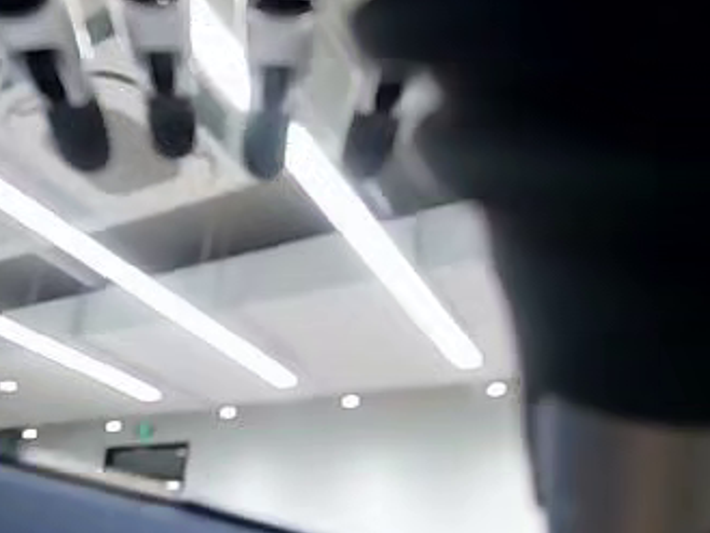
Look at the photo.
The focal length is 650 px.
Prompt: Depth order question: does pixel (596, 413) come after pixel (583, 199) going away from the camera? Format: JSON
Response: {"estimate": true}

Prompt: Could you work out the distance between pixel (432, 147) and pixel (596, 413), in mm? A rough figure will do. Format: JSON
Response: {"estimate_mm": 66}

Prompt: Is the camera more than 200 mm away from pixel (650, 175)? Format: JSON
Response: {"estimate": false}

